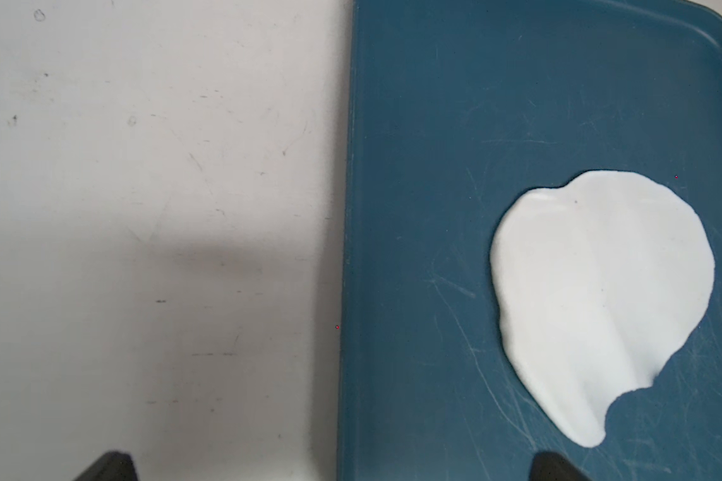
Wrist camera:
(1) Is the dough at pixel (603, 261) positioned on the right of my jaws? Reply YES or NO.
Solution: YES
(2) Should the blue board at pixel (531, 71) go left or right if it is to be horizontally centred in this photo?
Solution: left
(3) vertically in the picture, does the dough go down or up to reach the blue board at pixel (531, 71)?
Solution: up
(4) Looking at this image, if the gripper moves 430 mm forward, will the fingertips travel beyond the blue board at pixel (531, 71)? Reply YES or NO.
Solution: YES
